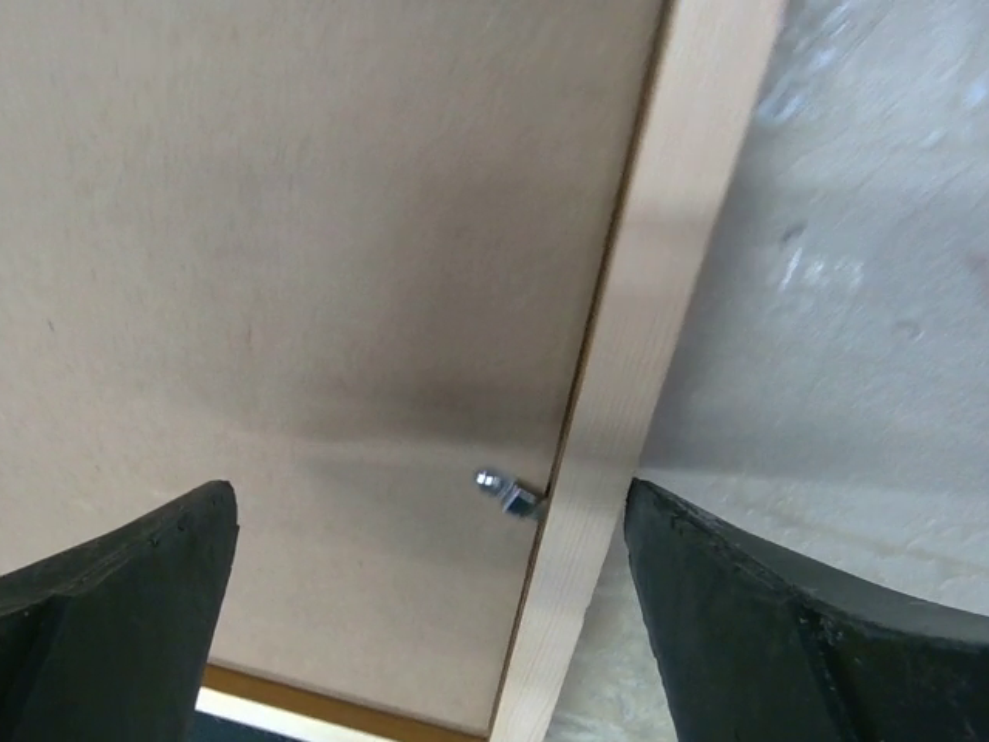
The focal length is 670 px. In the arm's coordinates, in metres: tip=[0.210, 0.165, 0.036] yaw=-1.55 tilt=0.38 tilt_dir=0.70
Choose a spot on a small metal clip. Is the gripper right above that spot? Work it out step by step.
Small metal clip: pixel (504, 487)
Spot straight below the gripper: (450, 447)
Gap right in the image ~ 0.014 m
Gap up in the image ~ -0.010 m
Image right, in the arm's axes = (cos(yaw), sin(yaw)) = (cos(-1.55), sin(-1.55)) = (0.021, -1.000)
Image up, in the arm's axes = (-sin(yaw), cos(yaw)) = (1.000, 0.021)
Move = gap right * image right + gap up * image up = 0.014 * (0.021, -1.000) + (-0.010) * (1.000, 0.021) = (-0.010, -0.014) m
Target = tip + move = (0.210, 0.165) + (-0.010, -0.014) = (0.200, 0.151) m
Length of the move = sqrt((-0.010)**2 + (-0.014)**2) = 0.017 m
Lined up (within 0.02 m)? 0.017 < 0.02, so yes
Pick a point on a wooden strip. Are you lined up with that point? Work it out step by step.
Wooden strip: pixel (717, 34)
Spot straight below the gripper: (450, 447)
Gap right in the image ~ 0.044 m
Gap up in the image ~ 0.091 m
Image right, in the arm's axes = (cos(yaw), sin(yaw)) = (cos(-1.55), sin(-1.55)) = (0.021, -1.000)
Image up, in the arm's axes = (-sin(yaw), cos(yaw)) = (1.000, 0.021)
Move = gap right * image right + gap up * image up = 0.044 * (0.021, -1.000) + 0.091 * (1.000, 0.021) = (0.092, -0.042) m
Target = tip + move = (0.210, 0.165) + (0.092, -0.042) = (0.302, 0.123) m
Length of the move = sqrt(0.092**2 + (-0.042)**2) = 0.101 m
Lined up (within 0.02 m)? 0.101 >= 0.02, so no
